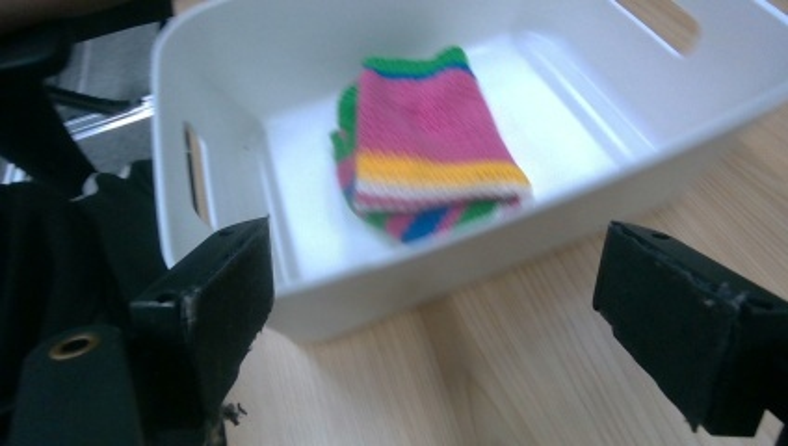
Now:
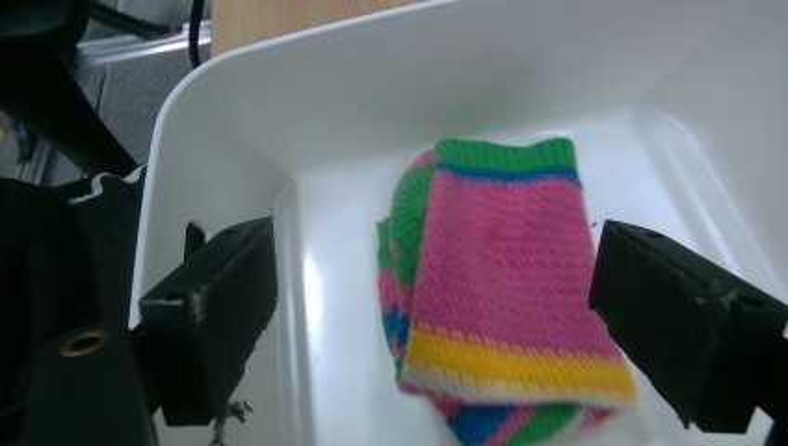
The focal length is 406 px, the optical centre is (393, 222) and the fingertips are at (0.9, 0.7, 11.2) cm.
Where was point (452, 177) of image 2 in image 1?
[376, 76]
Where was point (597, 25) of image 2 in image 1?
out of view
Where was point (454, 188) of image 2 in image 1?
[378, 81]
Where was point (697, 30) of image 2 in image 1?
out of view
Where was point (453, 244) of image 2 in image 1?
[382, 108]
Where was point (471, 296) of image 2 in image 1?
[399, 134]
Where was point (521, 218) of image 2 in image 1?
[432, 98]
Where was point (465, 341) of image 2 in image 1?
[397, 157]
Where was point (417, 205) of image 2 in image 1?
[352, 99]
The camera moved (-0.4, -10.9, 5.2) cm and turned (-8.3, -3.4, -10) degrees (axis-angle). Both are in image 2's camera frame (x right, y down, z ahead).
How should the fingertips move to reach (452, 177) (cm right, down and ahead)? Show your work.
Match in image 1: (376, 76)
Lens distortion: small
Without the rotation = (376, 76) rotated by (8.3, 3.4, 10) degrees = (432, 7)
Disparity in y = 7 - 177 = -170 px
Pixels from centre = 7 - 222 = -215 px
Depth = (focal length * move down - pixels from centre * move ahead) / disparity = (406 * (-10.9) - (-215) * 5.2) / (-170) = (-4425.4 - (-1118)) / (-170) = -3307.4 / (-170) = 19.5 cm
Right of the camera = (x - centre x) * depth / focal length = (452 - 393) * 19.5 / 406 = 2.8 cm
Down from the camera = (y - centre y) * depth / focal length = (177 - 222) * 19.5 / 406 = -2.2 cm
Offset = (right, down, depth) - fingertips = (2.8, -2.2, 19.5) - (0.9, 0.7, 11.2) = (1.9, -2.9, 8.3) cm
Between the fingers? no
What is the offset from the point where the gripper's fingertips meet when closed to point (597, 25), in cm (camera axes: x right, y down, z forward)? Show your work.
Match in image 1: out of view, so can't triangulate
Depth by eye ~ 19.5 cm
Right of the camera ~ 9.9 cm
Down from the camera ~ -9.6 cm
Offset = (right, down, depth) - fingertips = (9.9, -9.6, 19.5) - (0.9, 0.7, 11.2) = (9.0, -10.3, 8.3) cm
Between the fingers? no
